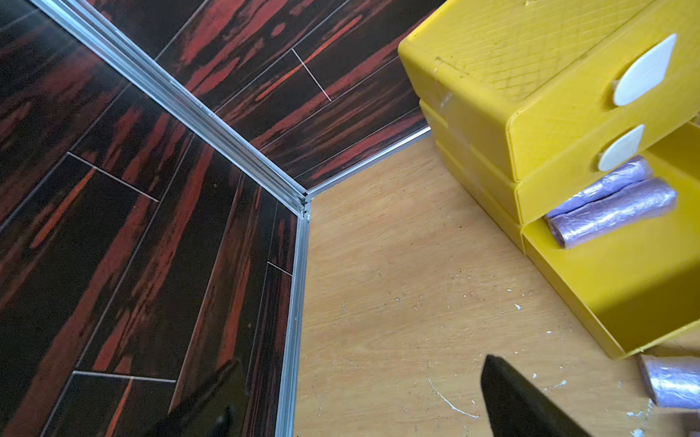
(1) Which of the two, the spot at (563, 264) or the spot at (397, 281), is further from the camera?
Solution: the spot at (397, 281)
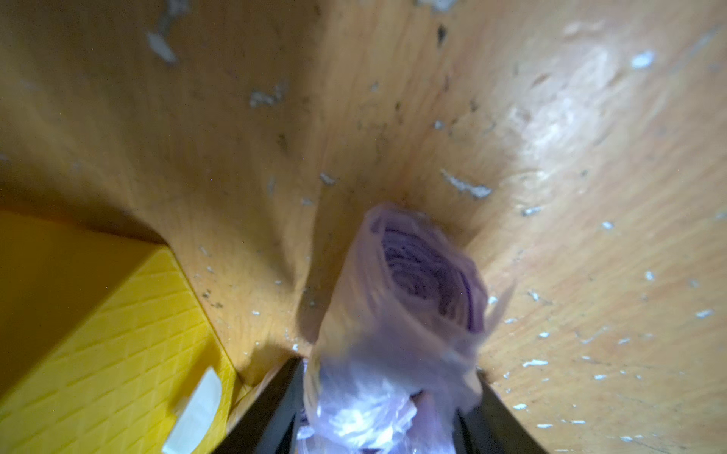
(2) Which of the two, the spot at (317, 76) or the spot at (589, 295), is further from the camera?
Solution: the spot at (589, 295)
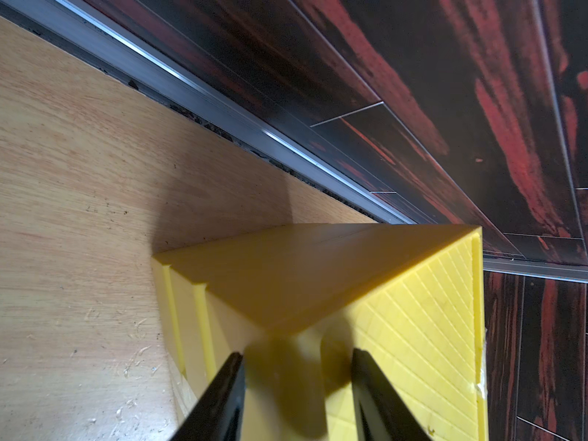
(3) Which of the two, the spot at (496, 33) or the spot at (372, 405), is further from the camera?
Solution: the spot at (496, 33)
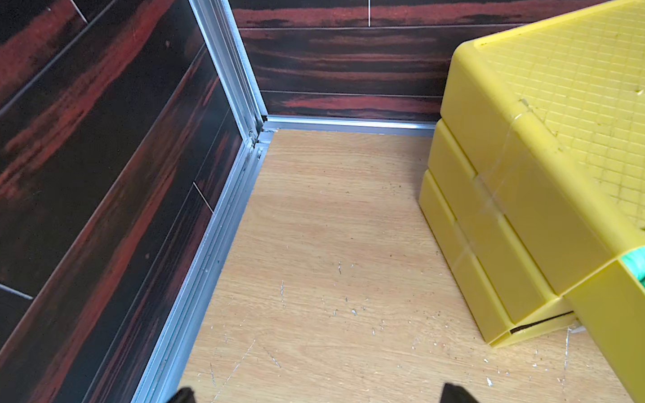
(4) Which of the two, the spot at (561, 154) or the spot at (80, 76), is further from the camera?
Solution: the spot at (80, 76)
